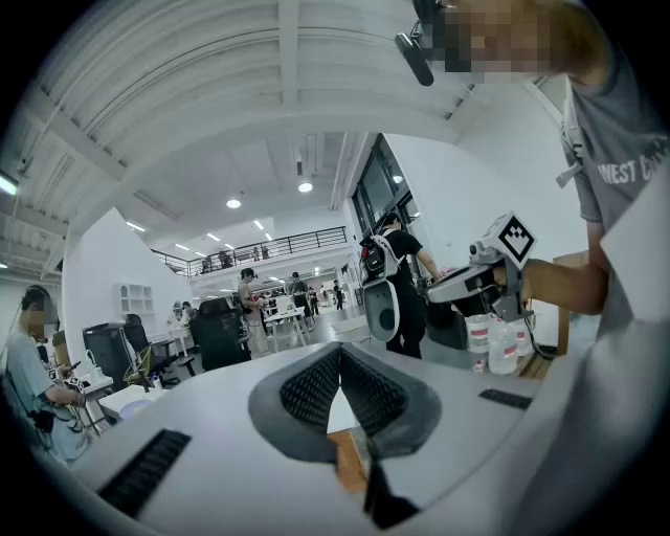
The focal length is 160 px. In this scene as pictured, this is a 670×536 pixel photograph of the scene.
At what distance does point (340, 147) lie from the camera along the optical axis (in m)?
4.433

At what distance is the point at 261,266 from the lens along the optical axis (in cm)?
621.7

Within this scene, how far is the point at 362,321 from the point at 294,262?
3961 millimetres

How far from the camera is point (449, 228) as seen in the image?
6.668 ft

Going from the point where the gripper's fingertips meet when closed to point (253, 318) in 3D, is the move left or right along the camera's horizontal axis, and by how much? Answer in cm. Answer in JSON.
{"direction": "left", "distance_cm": 143.5}

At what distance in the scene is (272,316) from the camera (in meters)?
2.333

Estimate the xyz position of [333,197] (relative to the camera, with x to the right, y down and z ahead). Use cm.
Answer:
(-14.3, -299.0, 640.8)

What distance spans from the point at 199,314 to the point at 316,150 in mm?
5325

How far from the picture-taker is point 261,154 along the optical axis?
418.6cm

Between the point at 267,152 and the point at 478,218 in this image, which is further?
the point at 267,152

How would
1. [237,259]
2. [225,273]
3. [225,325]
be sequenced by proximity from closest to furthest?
1. [225,325]
2. [225,273]
3. [237,259]

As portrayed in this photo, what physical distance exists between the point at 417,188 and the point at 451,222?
0.903 metres

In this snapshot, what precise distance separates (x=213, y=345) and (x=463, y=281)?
6.304 ft

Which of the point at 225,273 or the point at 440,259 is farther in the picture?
the point at 225,273

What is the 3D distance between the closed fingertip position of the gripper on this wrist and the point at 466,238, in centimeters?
247.6

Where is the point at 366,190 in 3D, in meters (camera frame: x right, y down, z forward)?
(1.052, -2.704, 5.144)

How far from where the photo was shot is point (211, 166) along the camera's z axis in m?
3.864

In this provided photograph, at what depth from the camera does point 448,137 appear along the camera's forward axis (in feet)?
4.369

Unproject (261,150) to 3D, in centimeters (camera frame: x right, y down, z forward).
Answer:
(-238.8, -370.7, 403.9)

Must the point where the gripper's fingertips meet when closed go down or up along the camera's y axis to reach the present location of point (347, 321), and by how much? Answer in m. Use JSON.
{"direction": "down", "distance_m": 1.419}

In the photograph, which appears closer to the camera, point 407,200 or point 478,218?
point 478,218

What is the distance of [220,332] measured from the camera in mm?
1331

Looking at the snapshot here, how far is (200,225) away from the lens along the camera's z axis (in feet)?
19.887

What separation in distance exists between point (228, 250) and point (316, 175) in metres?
5.052

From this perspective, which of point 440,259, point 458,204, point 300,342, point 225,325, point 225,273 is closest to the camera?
point 225,325

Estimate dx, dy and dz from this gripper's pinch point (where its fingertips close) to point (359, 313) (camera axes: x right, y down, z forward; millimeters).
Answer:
(699, 1386, 4645)

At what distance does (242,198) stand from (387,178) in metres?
5.700
